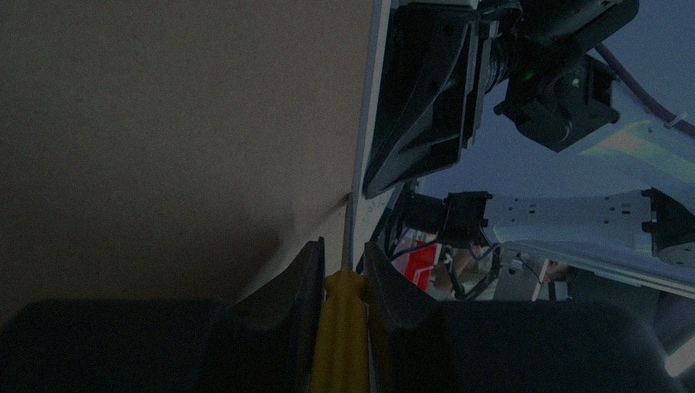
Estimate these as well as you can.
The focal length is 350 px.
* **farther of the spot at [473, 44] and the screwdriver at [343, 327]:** spot at [473, 44]
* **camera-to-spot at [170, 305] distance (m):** 0.034
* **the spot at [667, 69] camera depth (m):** 0.621
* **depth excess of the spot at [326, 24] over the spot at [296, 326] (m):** 0.070
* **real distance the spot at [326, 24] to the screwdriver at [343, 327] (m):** 0.113
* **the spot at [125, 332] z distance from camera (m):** 0.032
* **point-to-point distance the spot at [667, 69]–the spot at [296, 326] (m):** 0.840
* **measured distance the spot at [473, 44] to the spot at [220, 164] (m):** 0.184
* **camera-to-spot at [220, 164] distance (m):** 0.095
